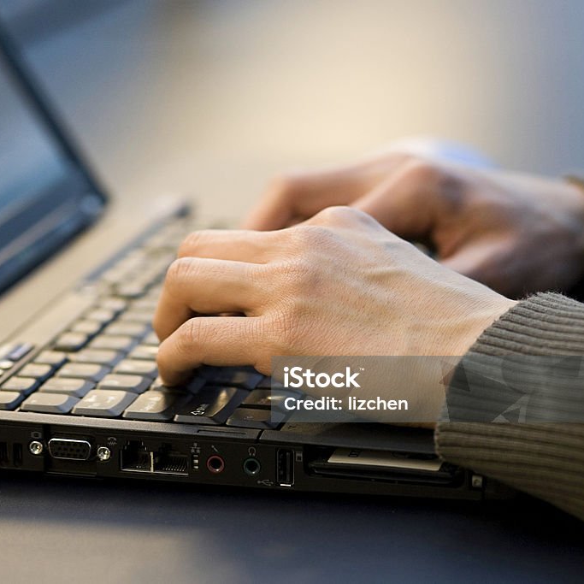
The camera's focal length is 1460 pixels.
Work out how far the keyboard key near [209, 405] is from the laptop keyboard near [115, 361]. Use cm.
6.2 cm.

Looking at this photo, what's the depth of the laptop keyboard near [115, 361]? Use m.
0.606 m.

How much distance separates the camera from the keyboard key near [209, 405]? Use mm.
559 mm.

